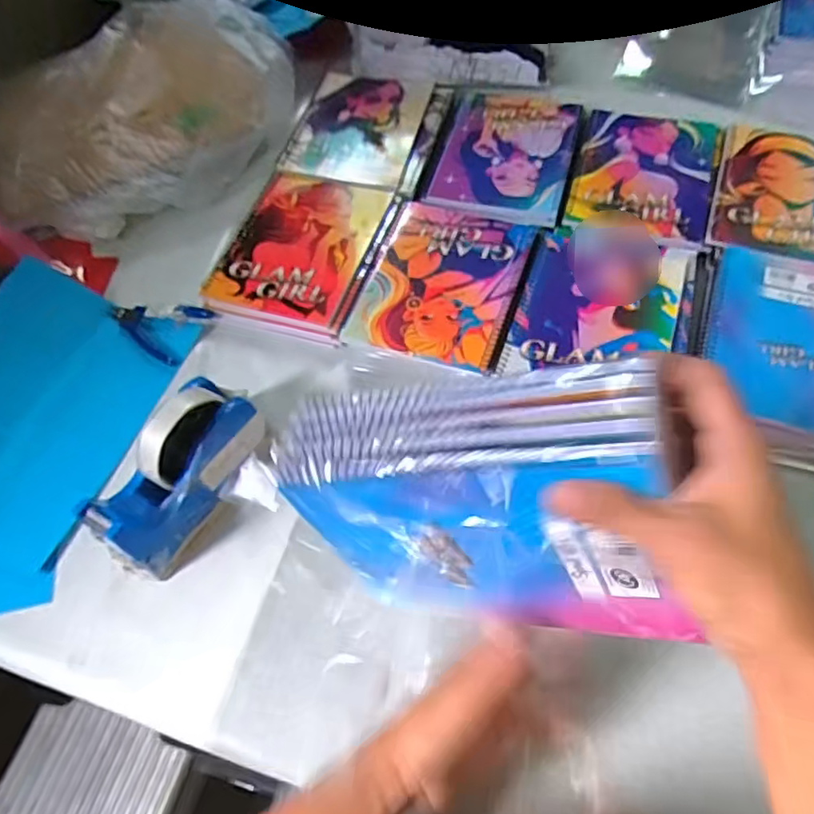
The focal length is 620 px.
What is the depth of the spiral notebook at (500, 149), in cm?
72.9
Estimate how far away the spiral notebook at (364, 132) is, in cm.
76.0
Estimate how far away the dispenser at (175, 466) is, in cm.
51.0
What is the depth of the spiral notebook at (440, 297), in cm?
63.1
